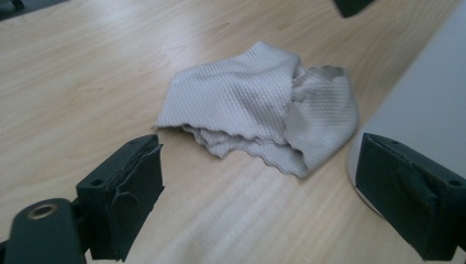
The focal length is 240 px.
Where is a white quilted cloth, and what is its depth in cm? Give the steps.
Position in the image: (256, 105)
Edge pixels: (174, 77), (350, 135)
Apparent span = sqrt((350 - 174)**2 + (135 - 77)**2) = 185 px
Actual span ~ 16.2 cm
Depth = focal length * actual span / apparent span = 240 * 16.2 / 185 = 21.0 cm
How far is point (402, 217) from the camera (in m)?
0.073
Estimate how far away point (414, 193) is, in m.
0.067
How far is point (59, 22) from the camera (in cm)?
28.8
